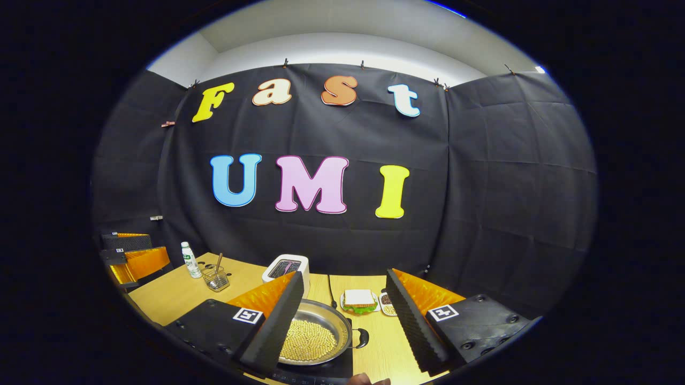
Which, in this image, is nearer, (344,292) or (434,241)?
(344,292)

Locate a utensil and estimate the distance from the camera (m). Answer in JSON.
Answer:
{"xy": [217, 278], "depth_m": 0.500}

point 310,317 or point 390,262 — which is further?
point 390,262

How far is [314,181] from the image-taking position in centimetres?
88.0

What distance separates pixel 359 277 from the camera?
2.416ft

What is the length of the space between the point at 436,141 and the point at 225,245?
1.472 meters

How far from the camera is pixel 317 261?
90.0 cm

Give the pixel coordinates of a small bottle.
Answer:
(187, 259)

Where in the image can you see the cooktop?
(321, 371)

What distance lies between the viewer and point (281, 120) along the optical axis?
33.11 inches

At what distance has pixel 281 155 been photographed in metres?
0.856

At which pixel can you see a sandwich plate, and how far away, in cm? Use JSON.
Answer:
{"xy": [359, 299], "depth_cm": 49.6}

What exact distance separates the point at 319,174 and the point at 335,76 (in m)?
0.737

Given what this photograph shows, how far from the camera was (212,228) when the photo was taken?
0.776 meters

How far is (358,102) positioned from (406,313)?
3.505 ft

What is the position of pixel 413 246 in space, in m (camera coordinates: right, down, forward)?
(0.421, 0.339, 0.948)

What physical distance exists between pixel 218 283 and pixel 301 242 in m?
0.509

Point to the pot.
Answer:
(317, 337)

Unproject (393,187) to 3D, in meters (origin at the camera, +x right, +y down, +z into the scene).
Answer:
(0.269, -0.057, 0.917)

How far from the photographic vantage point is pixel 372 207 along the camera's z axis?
2.990ft

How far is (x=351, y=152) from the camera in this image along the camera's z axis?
0.887 meters

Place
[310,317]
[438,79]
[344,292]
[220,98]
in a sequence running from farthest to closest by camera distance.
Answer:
[438,79], [220,98], [344,292], [310,317]
